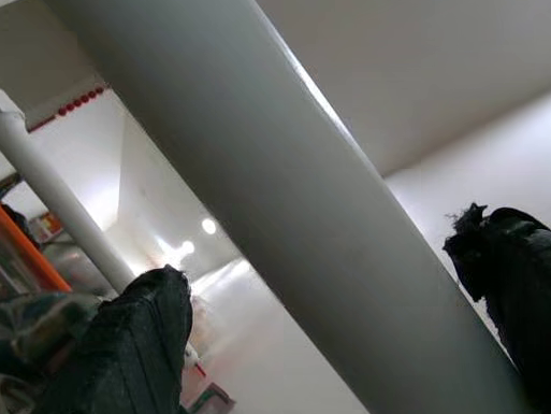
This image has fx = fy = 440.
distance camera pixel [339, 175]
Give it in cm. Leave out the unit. 7.1
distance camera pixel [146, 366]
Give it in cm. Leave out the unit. 7.6
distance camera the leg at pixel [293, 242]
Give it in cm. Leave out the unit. 7.0
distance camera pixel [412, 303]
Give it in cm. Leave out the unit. 7.4
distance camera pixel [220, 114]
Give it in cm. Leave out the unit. 6.8
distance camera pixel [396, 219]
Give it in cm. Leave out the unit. 7.5
